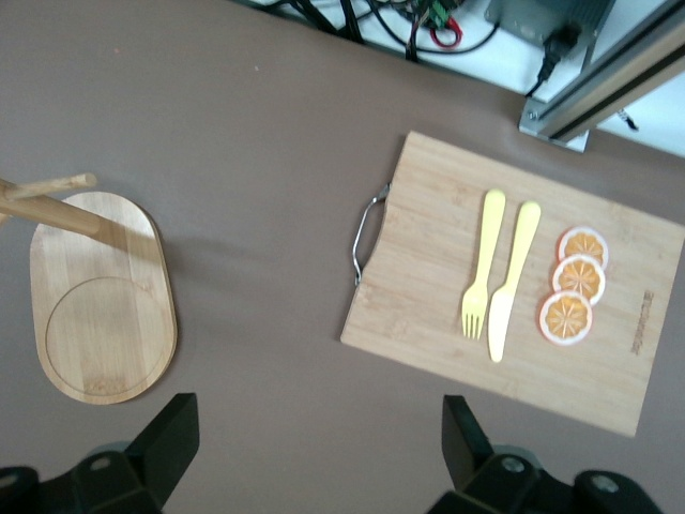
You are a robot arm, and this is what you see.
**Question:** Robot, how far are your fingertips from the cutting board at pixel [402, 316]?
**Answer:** Approx. 10.9 inches.

